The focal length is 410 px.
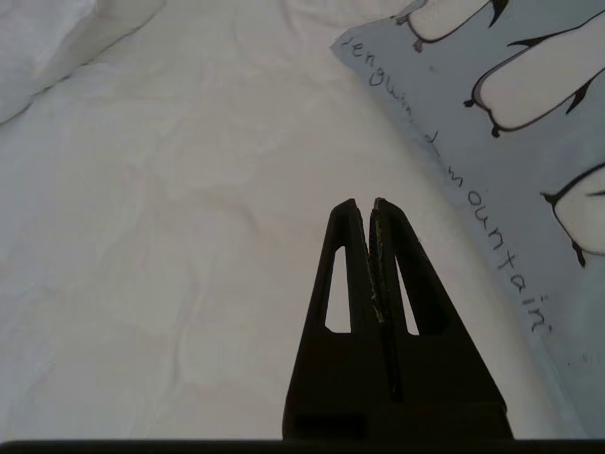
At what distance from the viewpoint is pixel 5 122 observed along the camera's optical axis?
83.6cm

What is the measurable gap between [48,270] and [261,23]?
0.496 m

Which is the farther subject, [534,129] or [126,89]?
[126,89]

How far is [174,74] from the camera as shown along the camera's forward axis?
684mm

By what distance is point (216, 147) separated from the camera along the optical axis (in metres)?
0.589

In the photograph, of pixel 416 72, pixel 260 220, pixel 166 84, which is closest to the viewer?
pixel 416 72

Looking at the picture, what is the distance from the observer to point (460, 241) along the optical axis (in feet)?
1.325

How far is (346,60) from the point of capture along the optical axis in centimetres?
46.9

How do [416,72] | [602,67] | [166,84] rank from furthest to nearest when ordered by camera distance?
1. [166,84]
2. [416,72]
3. [602,67]

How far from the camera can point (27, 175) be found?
74.9 centimetres

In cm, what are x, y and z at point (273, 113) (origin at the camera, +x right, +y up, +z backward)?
(-3.9, 15.7, -56.8)

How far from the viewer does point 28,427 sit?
1.806 ft

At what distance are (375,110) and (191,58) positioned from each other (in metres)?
0.351

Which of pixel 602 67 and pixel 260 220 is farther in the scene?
pixel 260 220

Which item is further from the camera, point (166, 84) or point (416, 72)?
point (166, 84)

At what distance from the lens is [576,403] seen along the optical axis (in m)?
0.271

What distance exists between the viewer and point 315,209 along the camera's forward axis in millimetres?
487

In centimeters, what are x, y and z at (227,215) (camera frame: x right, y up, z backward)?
(-9.7, 1.4, -53.9)

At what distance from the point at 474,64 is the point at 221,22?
488 mm

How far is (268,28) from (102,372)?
1.762ft

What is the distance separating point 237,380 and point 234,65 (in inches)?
17.85

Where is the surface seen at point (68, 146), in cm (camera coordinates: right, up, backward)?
(-40.0, 13.8, -73.3)

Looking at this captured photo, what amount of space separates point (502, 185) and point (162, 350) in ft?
1.394
